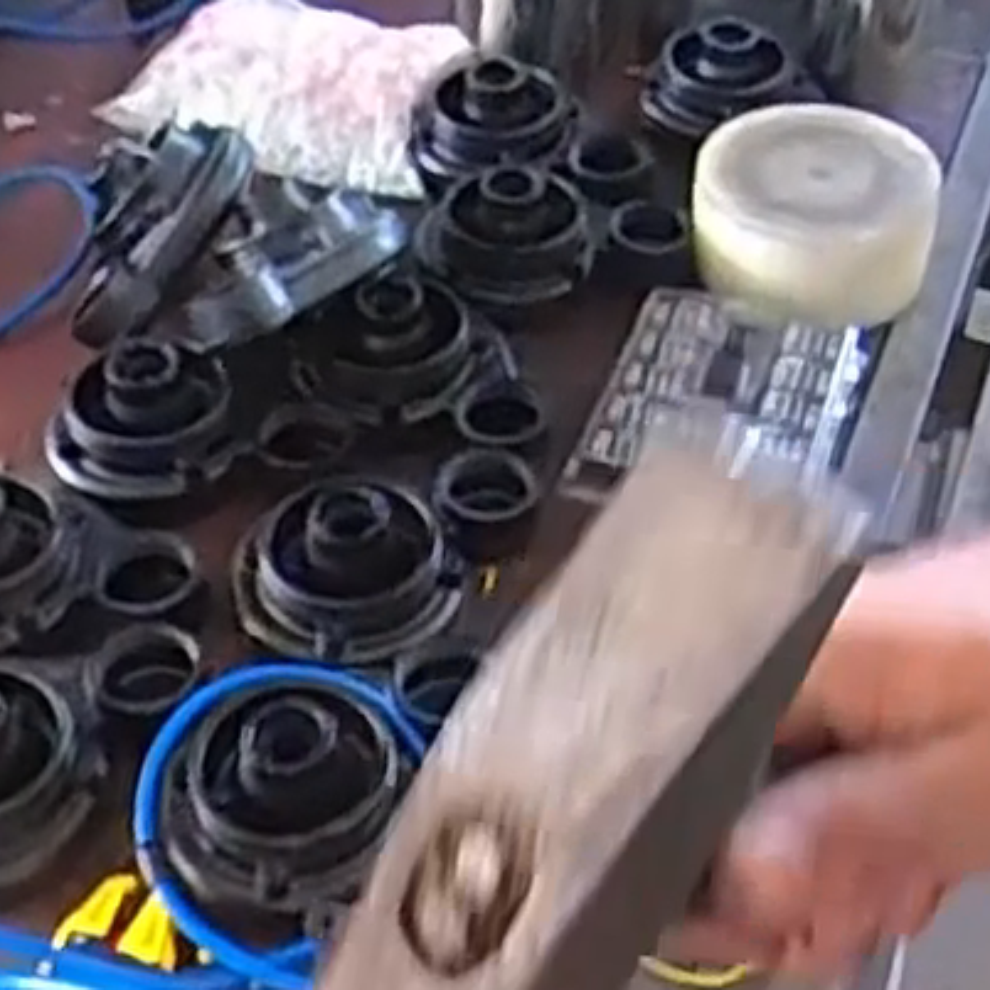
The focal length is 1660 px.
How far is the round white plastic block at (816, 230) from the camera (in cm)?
105.1
